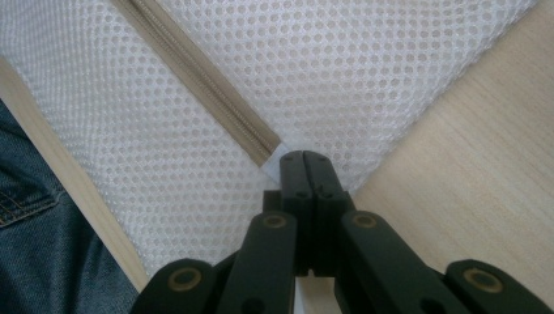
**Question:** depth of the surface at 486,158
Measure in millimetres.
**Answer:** 102 mm.

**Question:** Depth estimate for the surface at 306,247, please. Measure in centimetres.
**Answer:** 7.5 cm.

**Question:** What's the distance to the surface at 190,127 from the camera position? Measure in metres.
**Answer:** 0.118 m.

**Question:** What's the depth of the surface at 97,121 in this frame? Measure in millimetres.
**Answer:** 127 mm.

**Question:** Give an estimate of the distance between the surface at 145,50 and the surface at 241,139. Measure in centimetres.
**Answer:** 5.7 cm.

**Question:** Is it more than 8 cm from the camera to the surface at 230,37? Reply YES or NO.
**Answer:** YES.

